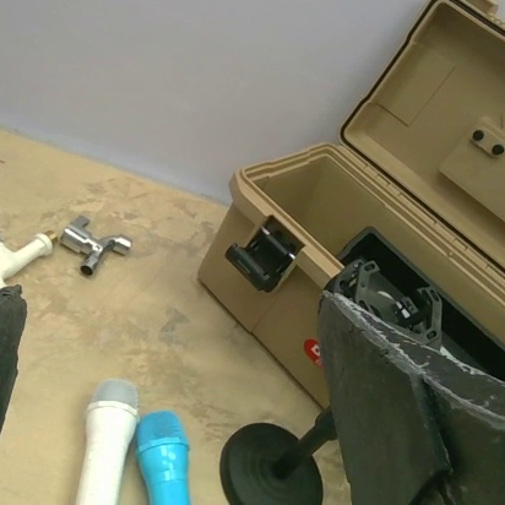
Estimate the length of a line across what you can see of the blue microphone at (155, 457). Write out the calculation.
Real size ≈ 4.4 cm
Opposite edges: (138, 458), (188, 457)
Apparent size = √((188 - 138)² + (458 - 457)²) = 50 px
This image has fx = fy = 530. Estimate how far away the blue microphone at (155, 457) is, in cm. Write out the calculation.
Distance from the camera = focal length · real size / apparent size = 530 · 4.4 / 50 = 46.6 cm
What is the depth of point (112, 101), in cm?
76.3
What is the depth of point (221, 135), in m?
0.792
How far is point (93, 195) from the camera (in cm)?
73.4
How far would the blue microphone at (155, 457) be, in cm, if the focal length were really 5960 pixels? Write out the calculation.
Distance from the camera = focal length · real size / apparent size = 5960 · 4.4 / 50 = 524.5 cm
